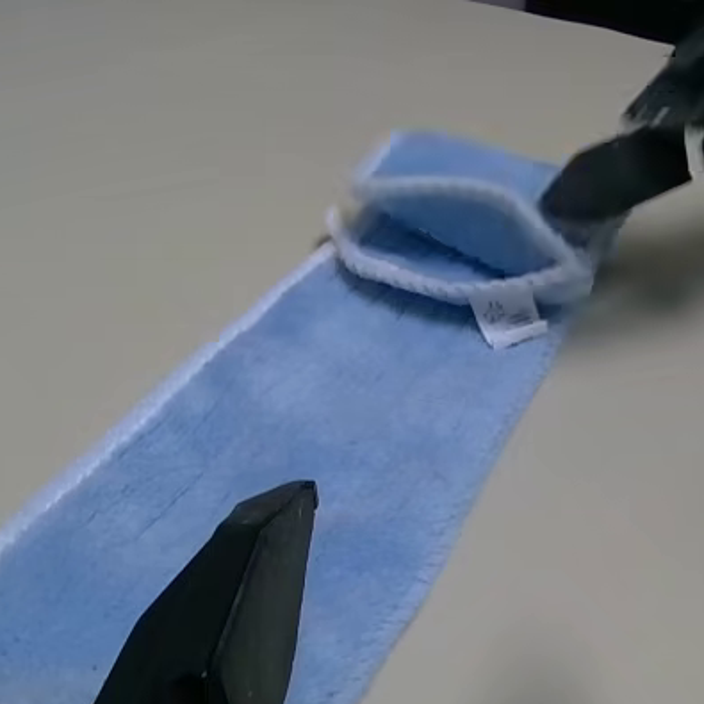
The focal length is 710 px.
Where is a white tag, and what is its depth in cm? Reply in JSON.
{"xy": [508, 319], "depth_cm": 27.1}
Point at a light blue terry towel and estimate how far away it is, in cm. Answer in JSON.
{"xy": [353, 384], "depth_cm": 24.2}
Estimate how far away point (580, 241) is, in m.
0.28
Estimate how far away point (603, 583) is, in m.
0.20
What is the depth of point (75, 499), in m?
0.20
